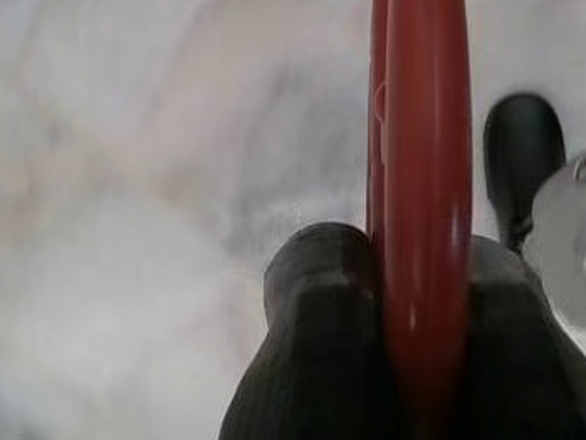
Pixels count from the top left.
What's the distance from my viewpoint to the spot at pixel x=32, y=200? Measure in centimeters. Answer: 74.9 cm.
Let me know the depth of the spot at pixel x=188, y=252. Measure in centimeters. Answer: 72.0 cm.
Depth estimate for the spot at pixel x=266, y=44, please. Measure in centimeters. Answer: 65.9 cm.
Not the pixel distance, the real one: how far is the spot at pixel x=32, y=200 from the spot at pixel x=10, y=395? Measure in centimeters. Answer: 23.4 cm.
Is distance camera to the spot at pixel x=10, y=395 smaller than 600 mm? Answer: No.
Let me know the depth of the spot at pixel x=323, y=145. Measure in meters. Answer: 0.667 m.
